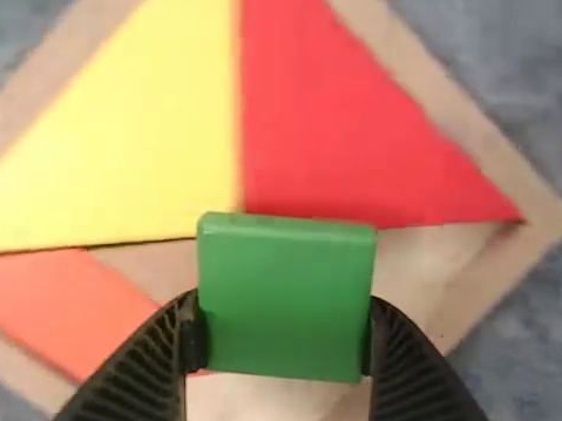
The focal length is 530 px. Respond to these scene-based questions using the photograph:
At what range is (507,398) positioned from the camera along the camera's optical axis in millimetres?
154

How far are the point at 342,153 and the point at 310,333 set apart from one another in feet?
0.136

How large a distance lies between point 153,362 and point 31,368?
4.6cm

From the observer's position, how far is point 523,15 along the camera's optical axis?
0.133 meters

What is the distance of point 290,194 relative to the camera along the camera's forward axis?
123 millimetres

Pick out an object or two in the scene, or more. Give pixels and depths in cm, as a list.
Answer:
- red triangle (329,120): 12.1 cm
- wooden tray (434,258): 14.0 cm
- green square (285,290): 10.8 cm

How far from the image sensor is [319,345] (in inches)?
4.39

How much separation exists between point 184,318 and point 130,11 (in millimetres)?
65

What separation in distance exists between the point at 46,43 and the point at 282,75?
50 millimetres

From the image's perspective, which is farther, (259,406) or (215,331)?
(259,406)

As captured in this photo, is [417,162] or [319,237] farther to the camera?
[417,162]

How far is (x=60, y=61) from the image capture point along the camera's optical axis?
0.113 meters

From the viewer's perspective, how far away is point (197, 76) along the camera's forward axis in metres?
0.116

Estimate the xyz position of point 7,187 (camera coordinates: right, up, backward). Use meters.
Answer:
(-0.059, 0.005, -0.117)

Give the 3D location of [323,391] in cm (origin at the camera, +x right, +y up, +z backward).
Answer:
(1.1, -4.9, -14.3)

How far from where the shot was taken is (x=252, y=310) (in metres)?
0.110

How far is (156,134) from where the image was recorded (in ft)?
0.387
